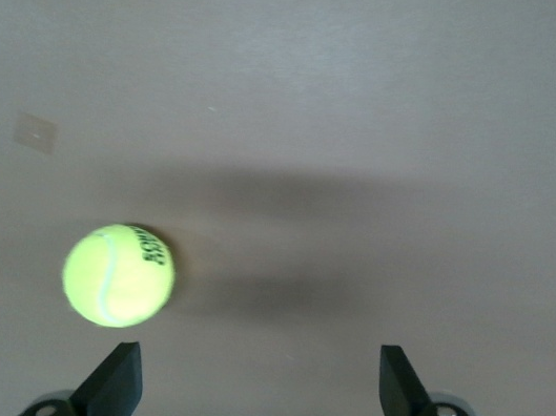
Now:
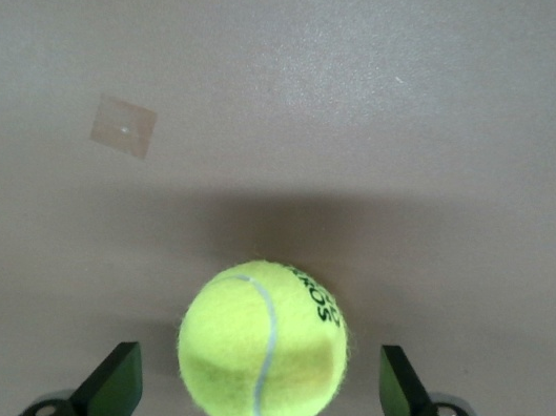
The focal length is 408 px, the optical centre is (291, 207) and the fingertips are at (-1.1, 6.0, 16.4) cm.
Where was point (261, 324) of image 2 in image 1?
[105, 262]
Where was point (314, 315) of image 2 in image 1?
[140, 258]
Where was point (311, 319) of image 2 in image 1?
[137, 260]
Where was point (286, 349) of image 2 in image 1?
[119, 276]
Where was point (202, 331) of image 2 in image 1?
[72, 265]
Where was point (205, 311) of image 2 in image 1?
[74, 254]
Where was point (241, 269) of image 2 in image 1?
[102, 229]
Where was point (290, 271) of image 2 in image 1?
[133, 231]
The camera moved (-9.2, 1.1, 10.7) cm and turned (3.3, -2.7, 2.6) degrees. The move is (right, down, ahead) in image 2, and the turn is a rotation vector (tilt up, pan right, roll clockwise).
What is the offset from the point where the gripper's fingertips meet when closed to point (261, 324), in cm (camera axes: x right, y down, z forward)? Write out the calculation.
Match in image 1: (105, 262)
Lens distortion: small
Corrected for the turn = (105, 262) rotated by (-3.3, 2.7, -2.6) degrees = (129, 293)
Shift in x = 129 - 261 = -132 px
Pixels from centre = 129 - 291 = -162 px
Depth = (focal length * move right - pixels from centre * move ahead) / shift = (408 * (-9.2) - (-162) * 10.7) / (-132) = (-3753.6 - (-1733.4)) / (-132) = -2020.2 / (-132) = 15.3 cm
Right of the camera = (x - centre x) * depth / focal length = (261 - 291) * 15.3 / 408 = -1.1 cm
Down from the camera = (y - centre y) * depth / focal length = (324 - 207) * 15.3 / 408 = 4.4 cm
From the fingertips = (right, down, depth) - fingertips = (-1.1, 4.4, 15.3) - (-1.1, 6.0, 16.4) = (0.0, -1.6, -1.1) cm
Between the fingers? maybe
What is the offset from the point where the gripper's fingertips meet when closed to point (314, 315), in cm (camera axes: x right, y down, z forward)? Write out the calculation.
Match in image 1: (140, 258)
Lens distortion: small
Corrected for the turn = (140, 258) rotated by (-3.3, 2.7, -2.6) degrees = (163, 287)
Shift in x = 163 - 314 = -151 px
Pixels from centre = 163 - 291 = -128 px
Depth = (focal length * move right - pixels from centre * move ahead) / shift = (408 * (-9.2) - (-128) * 10.7) / (-151) = (-3753.6 - (-1369.6)) / (-151) = -2384 / (-151) = 15.8 cm
Right of the camera = (x - centre x) * depth / focal length = (314 - 291) * 15.8 / 408 = 0.9 cm
Down from the camera = (y - centre y) * depth / focal length = (315 - 207) * 15.8 / 408 = 4.2 cm
From the fingertips = (right, down, depth) - fingertips = (0.9, 4.2, 15.8) - (-1.1, 6.0, 16.4) = (2.0, -1.8, -0.6) cm
Between the fingers? no
